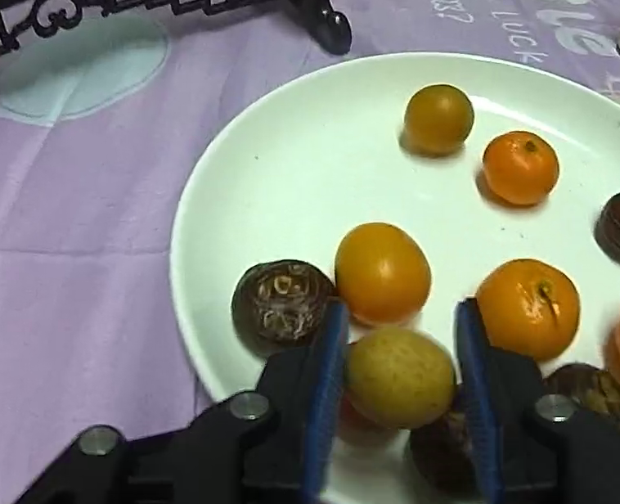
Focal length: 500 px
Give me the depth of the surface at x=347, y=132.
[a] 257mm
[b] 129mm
a
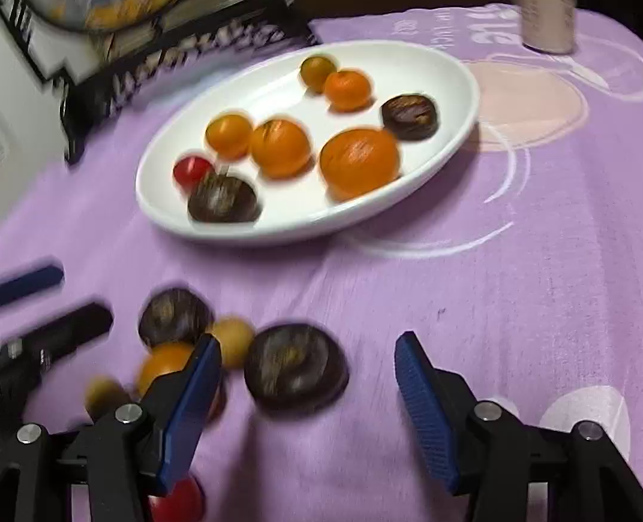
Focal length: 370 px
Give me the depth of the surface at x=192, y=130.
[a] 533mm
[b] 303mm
b
